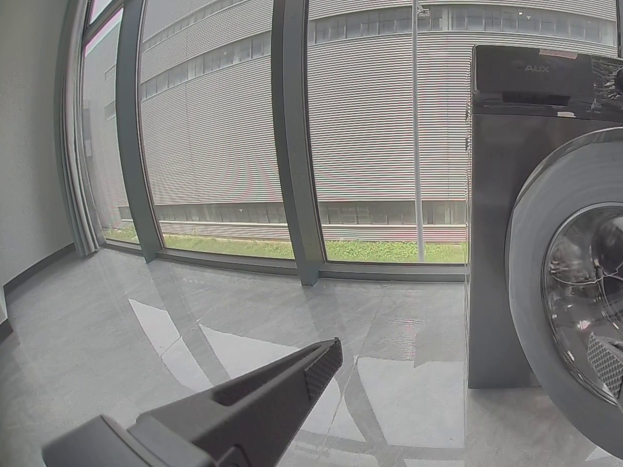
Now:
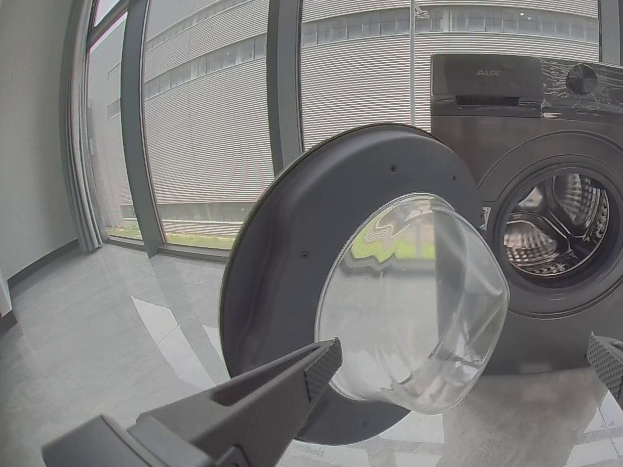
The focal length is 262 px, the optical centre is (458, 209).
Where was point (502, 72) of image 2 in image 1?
[551, 69]
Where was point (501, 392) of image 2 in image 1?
[533, 405]
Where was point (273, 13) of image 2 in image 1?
[278, 10]
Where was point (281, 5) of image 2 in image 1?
out of view
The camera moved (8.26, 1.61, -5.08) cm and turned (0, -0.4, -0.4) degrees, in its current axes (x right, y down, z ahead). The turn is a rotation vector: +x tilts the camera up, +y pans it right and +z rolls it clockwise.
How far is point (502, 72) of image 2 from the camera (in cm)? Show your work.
Match in image 1: (551, 69)
Lens distortion: too large to triangulate
Depth: about 45.2 cm
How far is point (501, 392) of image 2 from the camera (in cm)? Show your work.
Match in image 1: (533, 405)
Lens distortion: too large to triangulate
Depth: about 64.3 cm
